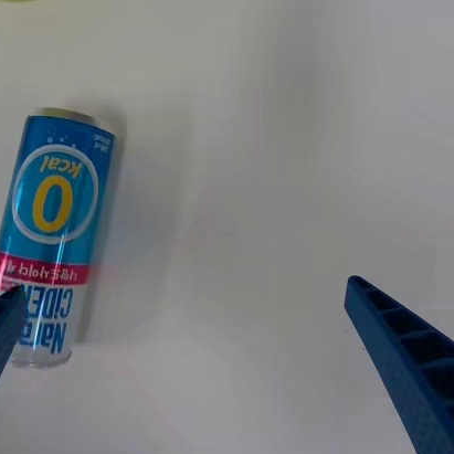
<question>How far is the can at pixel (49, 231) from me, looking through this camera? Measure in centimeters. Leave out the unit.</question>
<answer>22.3</answer>
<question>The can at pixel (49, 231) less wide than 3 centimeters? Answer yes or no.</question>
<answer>No.</answer>
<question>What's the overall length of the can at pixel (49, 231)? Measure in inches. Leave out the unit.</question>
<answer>5.2</answer>
